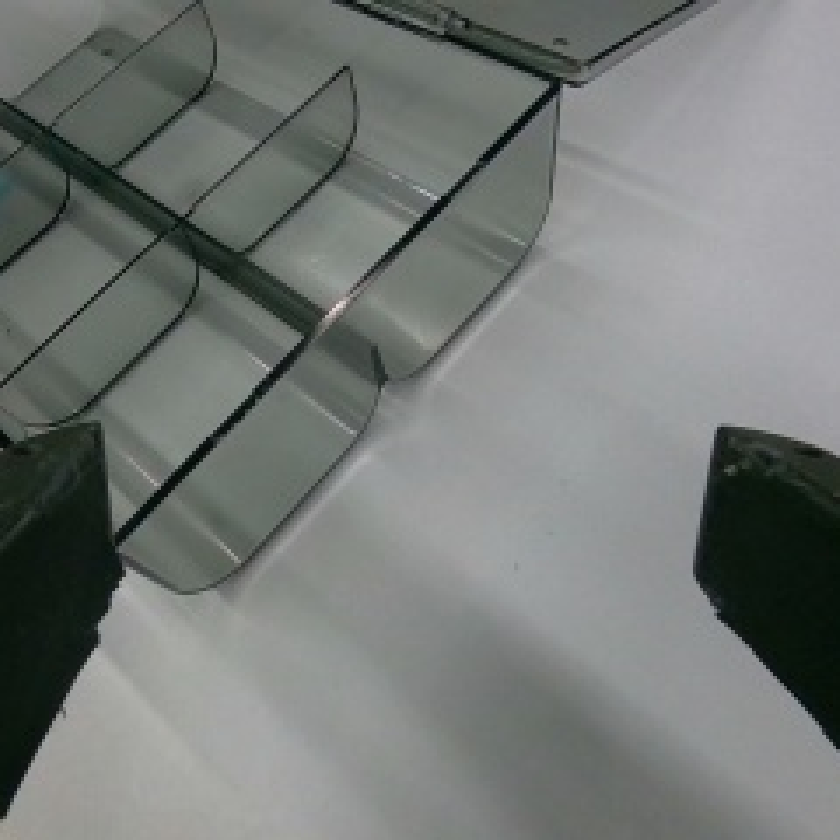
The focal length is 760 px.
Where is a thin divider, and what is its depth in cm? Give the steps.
Position in the image: (134, 309)
Opposite edges: (17, 422), (192, 255)
Size in pixels = sqrt((192 - 17)^2 + (422 - 255)^2) = 242 px
Real size: about 5.7 cm
Depth = focal length * real size / size in pixels = 760 * 5.7 / 242 = 17.9 cm
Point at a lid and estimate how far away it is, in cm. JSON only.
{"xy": [558, 36], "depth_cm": 16.4}
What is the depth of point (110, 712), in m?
0.153
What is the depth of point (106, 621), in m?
0.162
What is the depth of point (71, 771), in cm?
14.9
